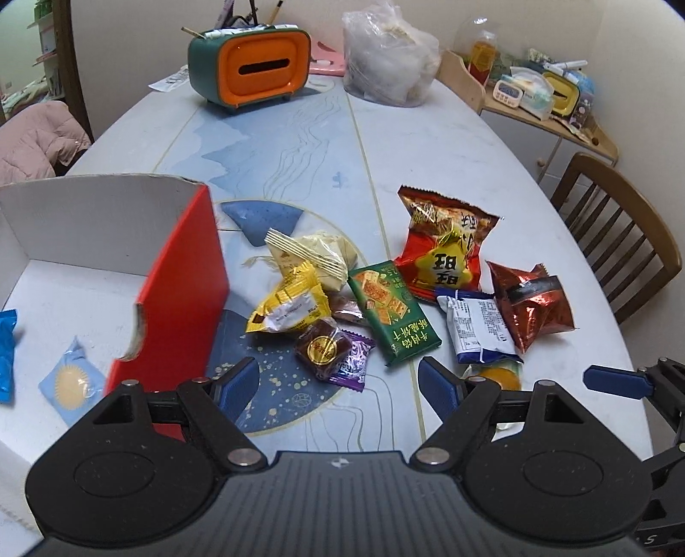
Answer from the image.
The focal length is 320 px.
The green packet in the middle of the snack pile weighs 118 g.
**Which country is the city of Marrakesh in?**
Marrakesh is in Morocco.

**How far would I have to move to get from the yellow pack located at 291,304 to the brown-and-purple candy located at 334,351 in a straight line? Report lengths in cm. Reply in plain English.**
Looks like 4.3 centimeters.

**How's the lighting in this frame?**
Soft and fairly even, indoors

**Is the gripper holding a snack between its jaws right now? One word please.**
No

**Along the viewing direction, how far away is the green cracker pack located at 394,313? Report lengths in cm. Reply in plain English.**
Estimated at 23.7 centimeters.

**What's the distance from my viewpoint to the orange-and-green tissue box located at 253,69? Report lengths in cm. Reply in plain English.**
I'd estimate 42.6 centimeters.

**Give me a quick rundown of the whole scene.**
A black gripper with blue pads faces a white and blue patterned table with a pile of wrapped snacks in the middle. An open box with a red outer side sits on the left with a couple of blue packets inside. Further back there's an orange and green tissue box, a clear plastic bag, a wooden chair and a cluttered side desk.

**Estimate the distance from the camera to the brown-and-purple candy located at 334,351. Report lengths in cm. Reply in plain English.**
20.7 centimeters from the camera.

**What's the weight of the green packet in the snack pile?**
118 g

